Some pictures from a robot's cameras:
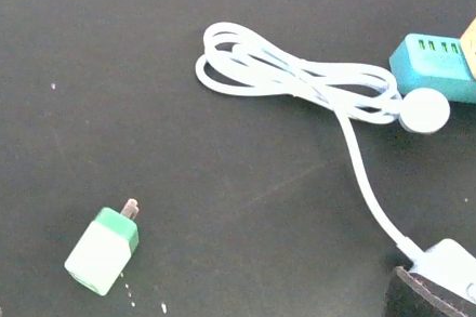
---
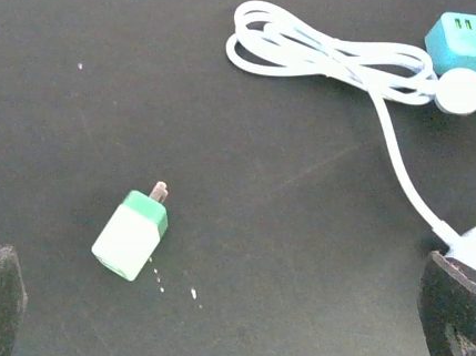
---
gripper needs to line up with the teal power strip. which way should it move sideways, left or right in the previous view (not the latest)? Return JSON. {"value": "right"}
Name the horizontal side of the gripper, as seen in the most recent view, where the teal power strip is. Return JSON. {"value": "right"}
